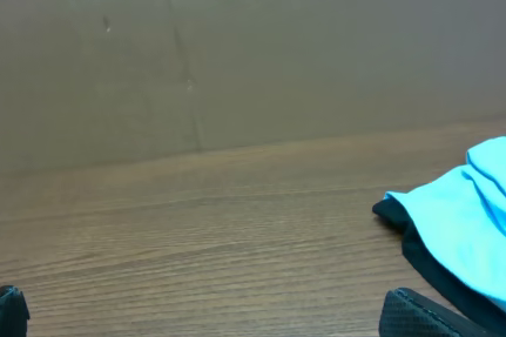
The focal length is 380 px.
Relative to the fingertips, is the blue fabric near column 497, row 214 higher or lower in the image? Higher.
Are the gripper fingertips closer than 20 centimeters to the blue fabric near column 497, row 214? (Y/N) N
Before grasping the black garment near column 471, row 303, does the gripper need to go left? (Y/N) N
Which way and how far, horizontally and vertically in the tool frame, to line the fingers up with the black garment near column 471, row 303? Right: 20.5 centimeters; down: 14.4 centimeters.
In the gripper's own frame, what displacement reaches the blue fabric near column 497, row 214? Right: 26.7 centimeters; down: 11.1 centimeters; forward: 22.6 centimeters.
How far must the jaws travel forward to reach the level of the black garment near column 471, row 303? Approx. 15.0 centimeters.
